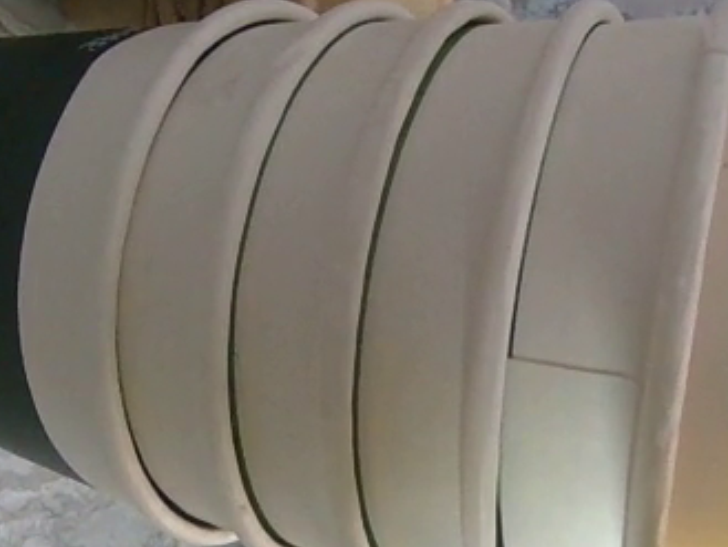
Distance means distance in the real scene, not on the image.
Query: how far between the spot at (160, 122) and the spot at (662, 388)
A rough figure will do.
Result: 7 cm
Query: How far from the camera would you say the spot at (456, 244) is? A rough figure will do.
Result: 9 cm
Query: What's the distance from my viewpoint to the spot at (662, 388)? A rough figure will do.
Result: 8 cm
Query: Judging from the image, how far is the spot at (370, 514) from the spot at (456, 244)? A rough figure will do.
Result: 4 cm
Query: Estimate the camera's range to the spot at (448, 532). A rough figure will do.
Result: 10 cm
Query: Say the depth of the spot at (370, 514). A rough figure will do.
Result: 10 cm
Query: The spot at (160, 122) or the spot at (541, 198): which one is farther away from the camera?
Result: The spot at (160, 122)
